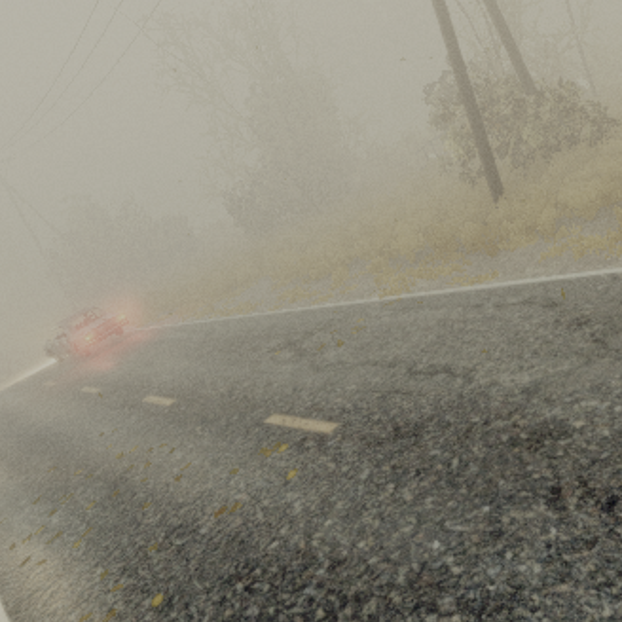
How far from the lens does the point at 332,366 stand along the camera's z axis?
8.71 m

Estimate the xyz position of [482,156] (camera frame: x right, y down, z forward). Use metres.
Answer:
(3.72, -3.32, 12.91)

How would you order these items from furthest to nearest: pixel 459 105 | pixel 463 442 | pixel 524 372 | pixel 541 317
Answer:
pixel 459 105, pixel 541 317, pixel 524 372, pixel 463 442

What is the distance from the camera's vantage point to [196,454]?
8.20 metres

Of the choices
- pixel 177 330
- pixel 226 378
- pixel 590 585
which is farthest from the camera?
pixel 177 330

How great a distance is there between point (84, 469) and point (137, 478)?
2.07 m

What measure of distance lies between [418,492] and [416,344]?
325 centimetres

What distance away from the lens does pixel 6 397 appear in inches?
863

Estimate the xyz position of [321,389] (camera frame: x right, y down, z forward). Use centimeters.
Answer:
(16, 106, 810)

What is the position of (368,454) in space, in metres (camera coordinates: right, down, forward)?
(0.58, 1.41, 5.92)

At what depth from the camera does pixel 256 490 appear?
6419mm

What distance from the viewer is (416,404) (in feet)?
20.9

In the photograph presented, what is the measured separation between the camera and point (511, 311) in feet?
24.7

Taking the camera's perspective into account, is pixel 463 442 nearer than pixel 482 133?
Yes

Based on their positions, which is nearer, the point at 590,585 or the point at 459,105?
the point at 590,585

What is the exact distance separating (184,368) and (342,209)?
14677 mm

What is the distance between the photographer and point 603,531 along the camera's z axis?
3636 millimetres

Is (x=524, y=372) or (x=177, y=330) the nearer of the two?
(x=524, y=372)

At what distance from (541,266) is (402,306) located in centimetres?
227

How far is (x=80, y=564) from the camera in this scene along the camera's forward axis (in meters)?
7.04

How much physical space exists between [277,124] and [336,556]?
27.6 m

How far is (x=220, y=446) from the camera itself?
8.01 metres

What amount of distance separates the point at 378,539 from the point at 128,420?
306 inches
